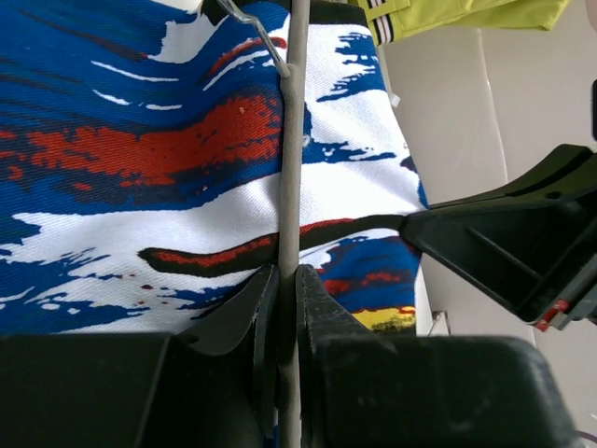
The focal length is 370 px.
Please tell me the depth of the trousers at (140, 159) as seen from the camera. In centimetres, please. 14.1
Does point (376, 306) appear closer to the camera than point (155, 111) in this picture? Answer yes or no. No
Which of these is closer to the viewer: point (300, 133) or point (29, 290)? point (29, 290)
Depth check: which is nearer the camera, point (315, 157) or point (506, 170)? point (315, 157)
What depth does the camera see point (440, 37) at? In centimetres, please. 56.7
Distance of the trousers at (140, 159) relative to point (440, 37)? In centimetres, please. 57.9
